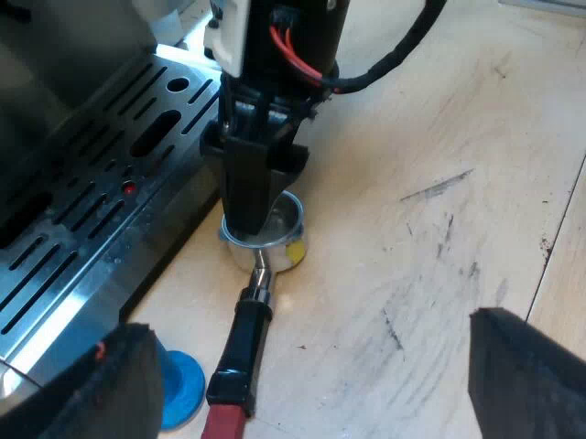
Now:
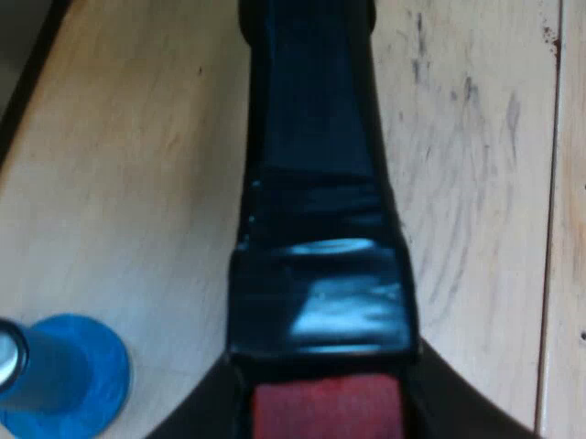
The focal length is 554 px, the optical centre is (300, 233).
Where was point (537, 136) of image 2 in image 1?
[515, 310]
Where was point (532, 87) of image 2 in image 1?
[521, 277]
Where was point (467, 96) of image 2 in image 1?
[470, 274]
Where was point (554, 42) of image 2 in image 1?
[547, 249]
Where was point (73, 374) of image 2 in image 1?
[172, 379]
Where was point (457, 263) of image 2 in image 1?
[432, 382]
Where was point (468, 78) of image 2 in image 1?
[475, 262]
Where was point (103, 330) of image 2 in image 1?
[196, 364]
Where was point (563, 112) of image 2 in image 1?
[540, 298]
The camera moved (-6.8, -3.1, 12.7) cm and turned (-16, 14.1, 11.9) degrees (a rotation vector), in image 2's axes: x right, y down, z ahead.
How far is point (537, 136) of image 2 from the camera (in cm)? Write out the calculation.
Same point in image 1: (515, 310)
Lens distortion: small
Corrected for the turn = (515, 310) rotated by (16, -14.1, -11.9) degrees = (365, 125)
Disparity in x = 365 − 537 = -172 px
Pixels from centre = 365 − 300 = 65 px
Depth = (focal length × move right − pixels from centre × move ahead) ÷ disparity = (554 × (-6.8) − 65 × 12.7) ÷ (-172) = (-3767.2 − 825.5) ÷ (-172) = -4592.7 ÷ (-172) = 26.7 cm
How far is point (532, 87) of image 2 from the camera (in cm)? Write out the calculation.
Same point in image 1: (521, 277)
Lens distortion: small
Corrected for the turn = (521, 277) rotated by (16, -14.1, -11.9) degrees = (366, 92)
Disparity in x = 366 − 532 = -166 px
Pixels from centre = 366 − 300 = 66 px
Depth = (focal length × move right − pixels from centre × move ahead) ÷ disparity = (554 × (-6.8) − 66 × 12.7) ÷ (-166) = (-3767.2 − 838.2) ÷ (-166) = -4605.4 ÷ (-166) = 27.7 cm
